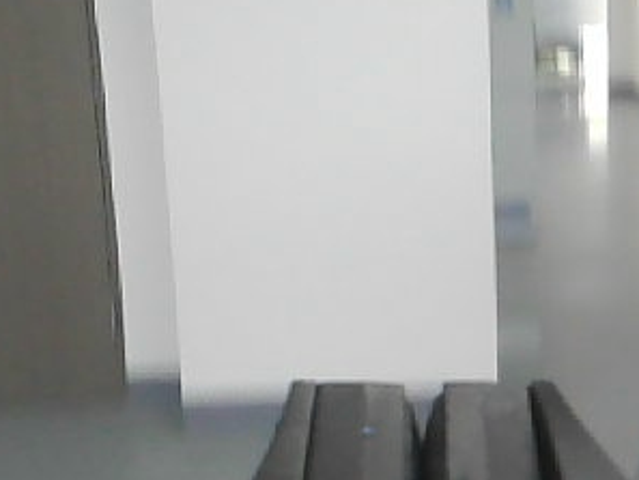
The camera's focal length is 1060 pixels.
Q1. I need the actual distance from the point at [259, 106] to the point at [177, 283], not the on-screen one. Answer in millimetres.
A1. Somewhere around 603 mm.

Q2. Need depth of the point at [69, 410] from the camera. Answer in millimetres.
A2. The camera is 3550 mm from the point at [69, 410].

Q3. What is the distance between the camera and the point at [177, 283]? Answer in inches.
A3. Estimated at 130.6 in.

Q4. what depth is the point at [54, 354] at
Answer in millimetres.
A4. I'd say 3667 mm.

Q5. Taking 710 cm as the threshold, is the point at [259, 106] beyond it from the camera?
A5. No.

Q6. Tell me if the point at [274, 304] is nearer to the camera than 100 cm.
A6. No.

